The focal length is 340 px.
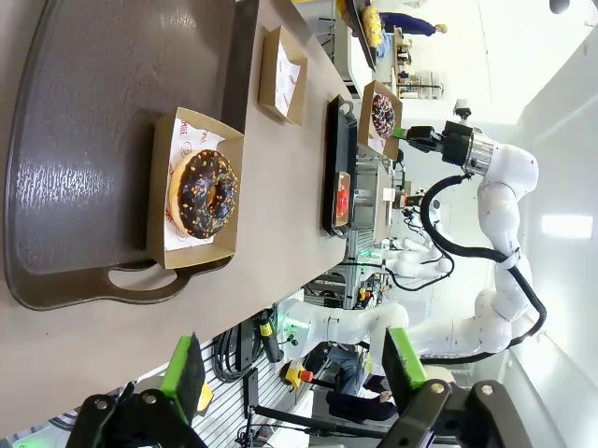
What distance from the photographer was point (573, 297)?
6.775 ft

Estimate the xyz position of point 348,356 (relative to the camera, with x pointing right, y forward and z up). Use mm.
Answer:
(476, 2985, -1197)

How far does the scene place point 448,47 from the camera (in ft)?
13.330

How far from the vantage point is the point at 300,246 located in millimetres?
730

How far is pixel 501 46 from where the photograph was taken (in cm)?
368.8

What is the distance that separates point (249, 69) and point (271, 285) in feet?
1.201

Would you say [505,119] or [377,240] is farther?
[505,119]

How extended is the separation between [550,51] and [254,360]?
165.78 inches

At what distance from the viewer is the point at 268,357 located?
3.038 feet

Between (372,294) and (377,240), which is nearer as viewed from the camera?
(377,240)

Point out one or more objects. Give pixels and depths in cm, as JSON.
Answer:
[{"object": "boxed chocolate donut", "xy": [206, 193], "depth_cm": 32.2}]

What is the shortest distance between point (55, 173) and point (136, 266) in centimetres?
11.8

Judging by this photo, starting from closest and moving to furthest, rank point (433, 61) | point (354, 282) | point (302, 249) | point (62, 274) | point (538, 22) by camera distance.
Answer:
point (62, 274)
point (302, 249)
point (354, 282)
point (538, 22)
point (433, 61)

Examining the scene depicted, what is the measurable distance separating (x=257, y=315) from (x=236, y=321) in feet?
1.309

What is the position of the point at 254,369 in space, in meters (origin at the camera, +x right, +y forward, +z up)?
(-0.119, 0.870, -0.388)

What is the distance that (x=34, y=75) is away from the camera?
0.165 metres

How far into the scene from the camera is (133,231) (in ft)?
0.925

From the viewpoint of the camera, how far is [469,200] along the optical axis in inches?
168.01
